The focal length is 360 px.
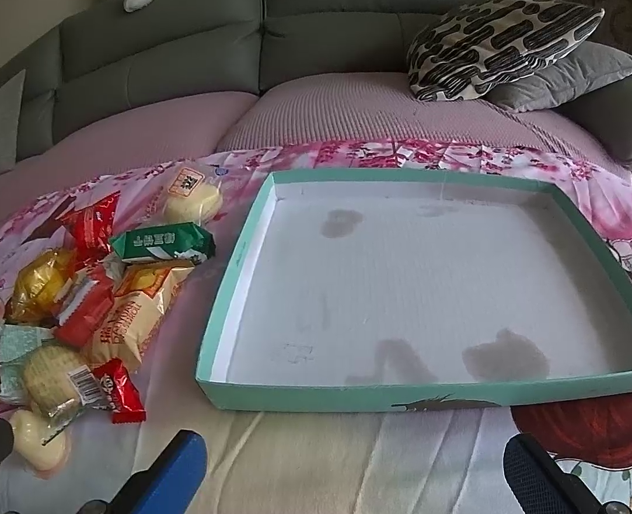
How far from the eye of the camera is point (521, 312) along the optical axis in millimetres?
217

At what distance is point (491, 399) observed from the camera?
0.162 m

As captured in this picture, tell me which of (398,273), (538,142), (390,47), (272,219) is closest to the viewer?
(398,273)

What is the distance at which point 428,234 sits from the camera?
0.292 meters

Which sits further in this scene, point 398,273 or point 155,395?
point 398,273

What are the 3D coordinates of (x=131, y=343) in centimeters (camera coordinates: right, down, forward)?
(-11.9, 4.9, 20.2)

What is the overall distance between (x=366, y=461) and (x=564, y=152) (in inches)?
24.38

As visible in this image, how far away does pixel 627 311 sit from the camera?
0.191m

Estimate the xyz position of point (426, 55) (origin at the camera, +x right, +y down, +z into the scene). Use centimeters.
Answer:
(20.1, -41.2, 61.0)

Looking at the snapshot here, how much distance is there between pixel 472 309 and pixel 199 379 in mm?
177

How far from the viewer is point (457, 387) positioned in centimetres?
15.8

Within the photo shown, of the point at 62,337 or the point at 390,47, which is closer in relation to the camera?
the point at 62,337

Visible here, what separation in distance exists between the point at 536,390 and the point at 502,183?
235mm

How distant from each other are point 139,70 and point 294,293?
3.603ft

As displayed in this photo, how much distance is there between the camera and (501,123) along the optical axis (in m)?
0.534

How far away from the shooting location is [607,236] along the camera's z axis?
287 millimetres

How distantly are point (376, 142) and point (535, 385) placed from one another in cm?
39.0

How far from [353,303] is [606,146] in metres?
0.676

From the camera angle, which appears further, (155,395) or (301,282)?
(301,282)

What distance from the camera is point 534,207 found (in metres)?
0.324

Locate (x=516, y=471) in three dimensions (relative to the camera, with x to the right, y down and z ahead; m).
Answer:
(0.060, 0.062, 0.080)

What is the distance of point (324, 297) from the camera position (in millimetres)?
247

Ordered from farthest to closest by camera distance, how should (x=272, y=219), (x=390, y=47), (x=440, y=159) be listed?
1. (x=390, y=47)
2. (x=440, y=159)
3. (x=272, y=219)
